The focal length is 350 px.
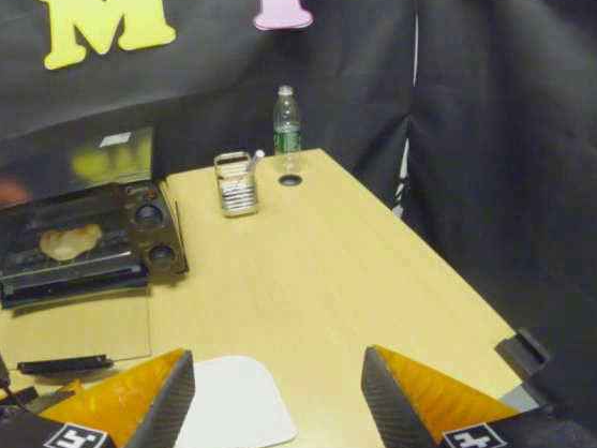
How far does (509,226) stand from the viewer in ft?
2.853

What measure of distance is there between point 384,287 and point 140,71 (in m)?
0.825

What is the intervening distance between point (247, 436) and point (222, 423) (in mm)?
30

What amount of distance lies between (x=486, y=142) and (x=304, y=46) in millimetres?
615

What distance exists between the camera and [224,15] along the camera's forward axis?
0.752m

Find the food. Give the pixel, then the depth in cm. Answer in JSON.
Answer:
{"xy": [70, 240], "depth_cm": 43.0}

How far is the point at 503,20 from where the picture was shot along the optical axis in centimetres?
64.2

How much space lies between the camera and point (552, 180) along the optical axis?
704 millimetres

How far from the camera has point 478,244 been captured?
998 mm

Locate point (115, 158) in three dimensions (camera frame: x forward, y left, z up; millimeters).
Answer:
(459, 278, 115)

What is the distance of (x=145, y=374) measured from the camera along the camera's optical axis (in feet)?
0.366

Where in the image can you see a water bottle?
[286, 132]

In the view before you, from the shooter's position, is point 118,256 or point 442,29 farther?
point 442,29

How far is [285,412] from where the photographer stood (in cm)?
30.4

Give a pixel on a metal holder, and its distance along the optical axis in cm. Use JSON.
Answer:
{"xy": [234, 183], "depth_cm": 64.7}

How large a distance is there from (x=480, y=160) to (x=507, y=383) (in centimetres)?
79.8

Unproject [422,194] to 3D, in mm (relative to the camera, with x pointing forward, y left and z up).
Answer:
(1192, -456, 121)

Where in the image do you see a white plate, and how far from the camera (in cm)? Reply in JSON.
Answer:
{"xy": [230, 405], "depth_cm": 30.7}

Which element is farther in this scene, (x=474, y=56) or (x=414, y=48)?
(x=414, y=48)

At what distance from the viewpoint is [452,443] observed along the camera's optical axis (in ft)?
0.212

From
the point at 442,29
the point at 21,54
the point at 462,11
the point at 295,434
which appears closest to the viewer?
the point at 295,434

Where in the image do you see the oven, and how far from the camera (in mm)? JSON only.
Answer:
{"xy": [145, 228], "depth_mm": 437}
